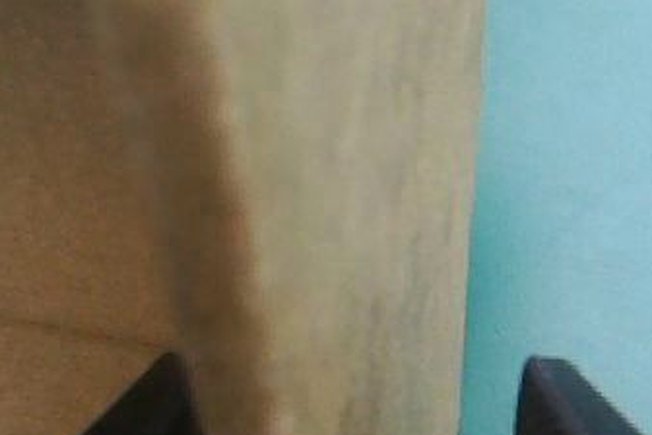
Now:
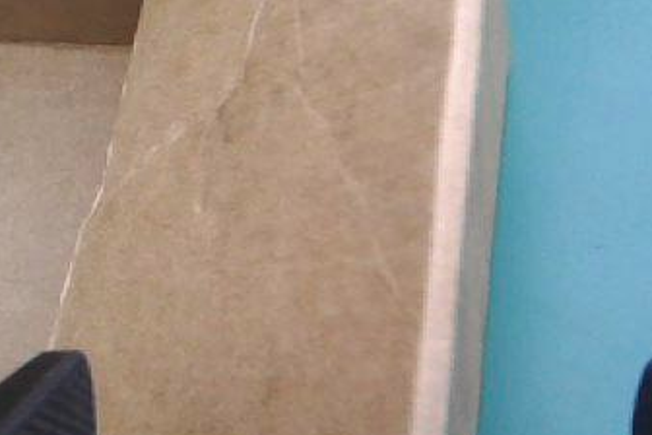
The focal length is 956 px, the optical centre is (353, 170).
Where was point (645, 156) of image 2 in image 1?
out of view
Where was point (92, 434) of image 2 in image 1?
on the gripper
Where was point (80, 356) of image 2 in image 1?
on the gripper
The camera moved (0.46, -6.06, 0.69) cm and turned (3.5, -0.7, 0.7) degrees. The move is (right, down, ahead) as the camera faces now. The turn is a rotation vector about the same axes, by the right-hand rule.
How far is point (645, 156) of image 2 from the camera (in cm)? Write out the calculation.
In image 1: out of view, so can't triangulate
Estimated depth ≈ 25.2 cm
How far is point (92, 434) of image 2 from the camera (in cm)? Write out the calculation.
In image 1: it moves with the camera, so can't triangulate
Estimated depth ≈ 12.0 cm
